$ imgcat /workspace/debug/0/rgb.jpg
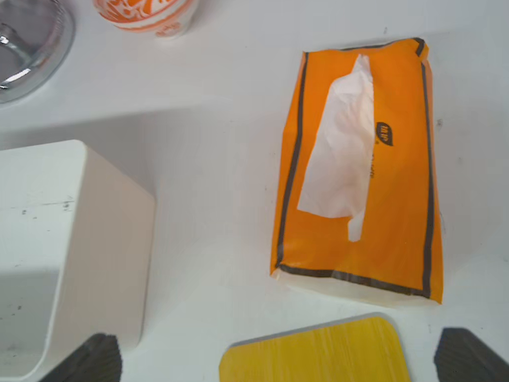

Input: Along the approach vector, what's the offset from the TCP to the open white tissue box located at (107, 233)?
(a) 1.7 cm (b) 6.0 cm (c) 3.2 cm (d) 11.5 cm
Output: (d)
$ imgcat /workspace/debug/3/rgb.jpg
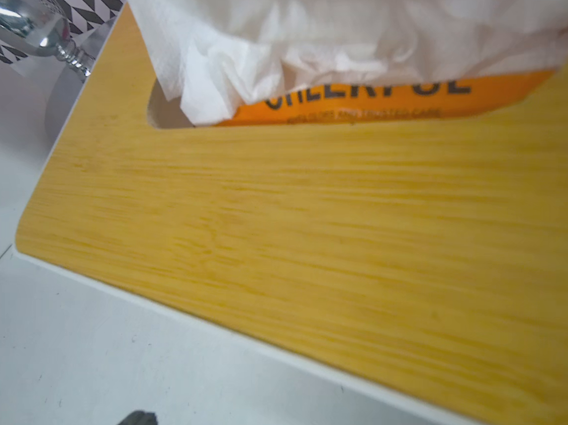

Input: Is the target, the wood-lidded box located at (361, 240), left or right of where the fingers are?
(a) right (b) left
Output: (a)
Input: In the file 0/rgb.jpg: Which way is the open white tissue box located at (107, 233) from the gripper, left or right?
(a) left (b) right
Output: (a)
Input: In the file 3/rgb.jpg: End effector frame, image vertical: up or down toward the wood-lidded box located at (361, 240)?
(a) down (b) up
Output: (b)
